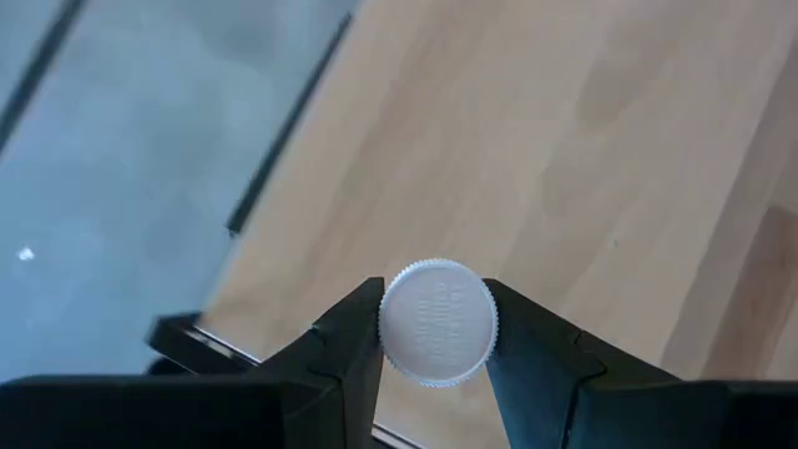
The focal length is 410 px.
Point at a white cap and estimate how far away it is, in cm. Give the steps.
Location: (439, 319)
Opposite edges: (438, 260), (438, 386)
Span in the image = 386 - 260 = 126 px
True span ≈ 2.5 cm
Distance = focal length * true span / span in the image = 410 * 2.5 / 126 = 8.1 cm
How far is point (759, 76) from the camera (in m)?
0.183
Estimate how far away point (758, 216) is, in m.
0.316
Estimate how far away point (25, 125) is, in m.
0.848
